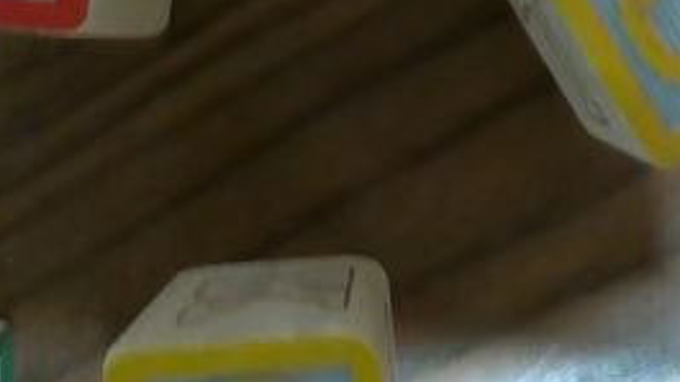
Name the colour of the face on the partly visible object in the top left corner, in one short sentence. The face is red.
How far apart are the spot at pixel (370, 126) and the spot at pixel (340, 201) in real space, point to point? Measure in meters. 0.011
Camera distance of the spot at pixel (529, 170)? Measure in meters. 0.115
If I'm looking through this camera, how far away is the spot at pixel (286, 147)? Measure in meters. 0.117
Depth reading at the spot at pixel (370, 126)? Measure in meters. 0.116
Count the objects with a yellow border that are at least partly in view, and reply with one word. Two
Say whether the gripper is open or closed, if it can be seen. No gripper is clearly visible
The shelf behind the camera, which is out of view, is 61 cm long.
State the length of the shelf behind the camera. 61 cm
